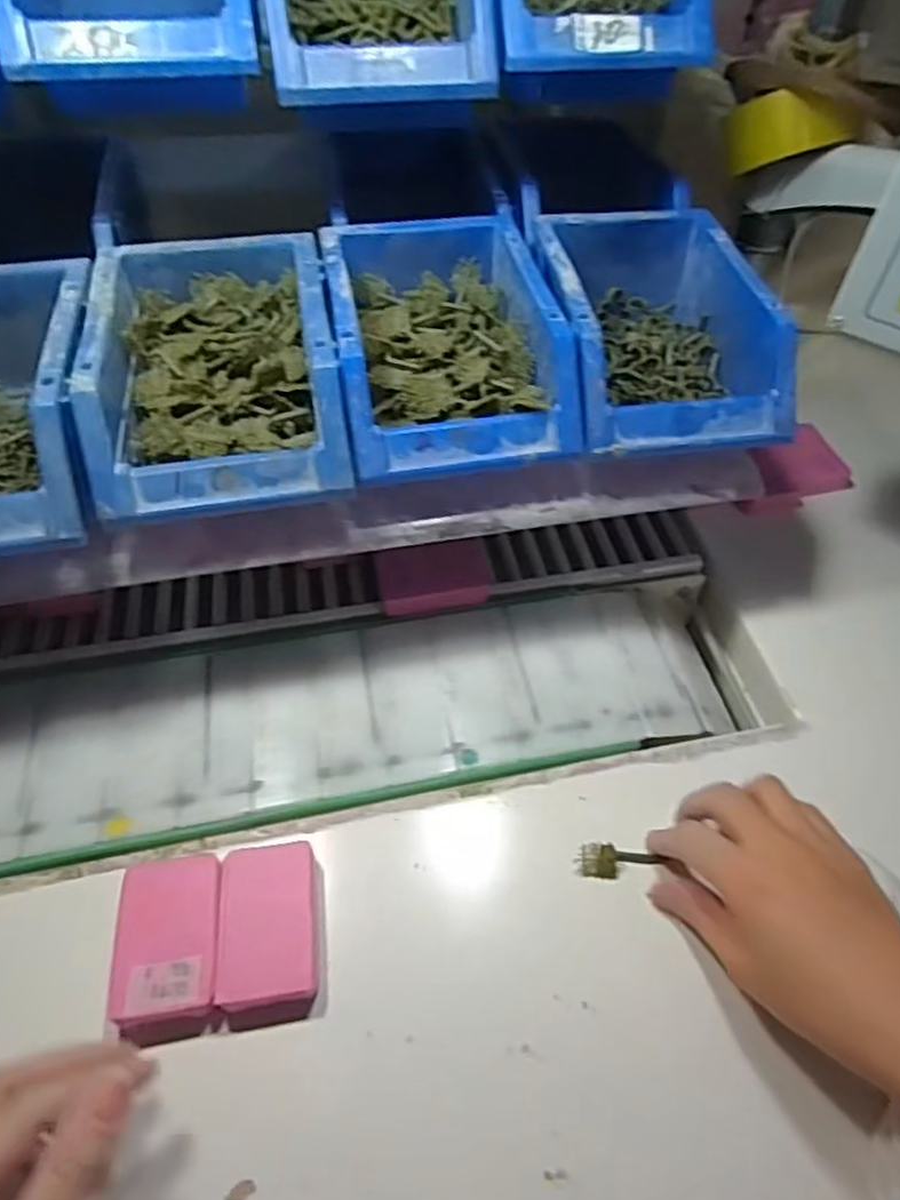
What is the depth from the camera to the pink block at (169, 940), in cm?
35.1
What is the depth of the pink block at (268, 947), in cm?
35.6
